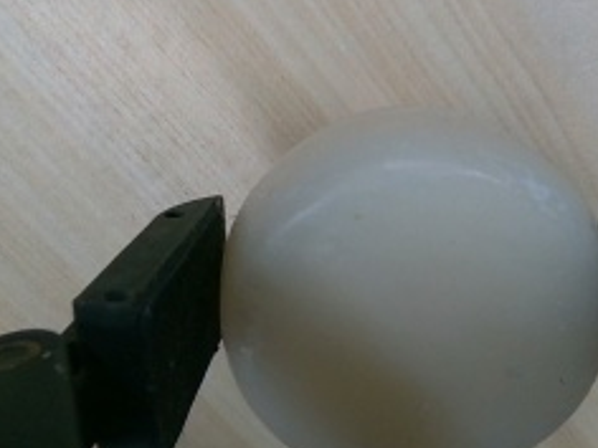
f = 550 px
The estimated depth of pixel 300,345 from the camera is 3.2 in.
The camera is separated from pixel 191,79 by 5.6 in.
The estimated distance from the white egg at 416,294 to pixel 502,383 is 0.7 in.
